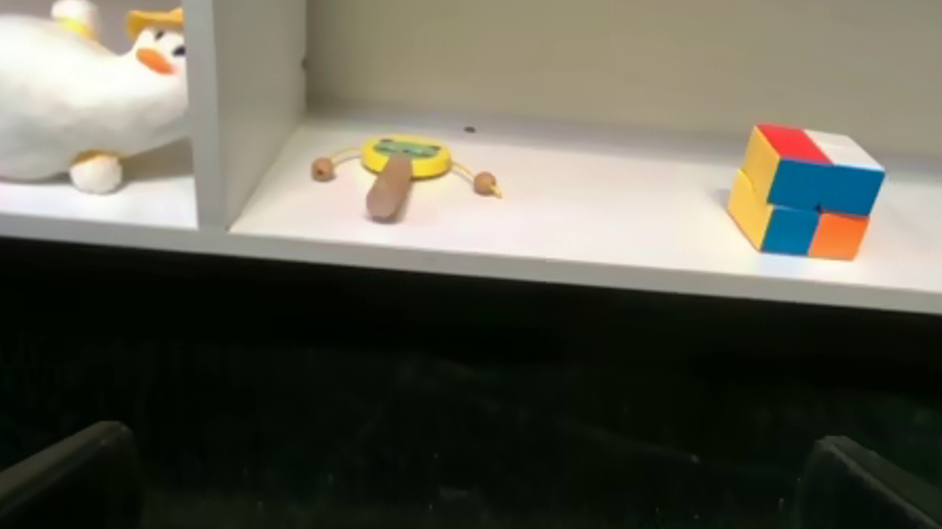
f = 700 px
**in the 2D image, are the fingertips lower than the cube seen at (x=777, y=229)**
yes

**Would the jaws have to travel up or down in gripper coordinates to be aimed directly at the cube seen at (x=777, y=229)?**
down

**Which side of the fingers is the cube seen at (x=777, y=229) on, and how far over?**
149 mm right

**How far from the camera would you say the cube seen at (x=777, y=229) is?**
around 347 mm

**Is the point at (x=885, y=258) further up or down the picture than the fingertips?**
up

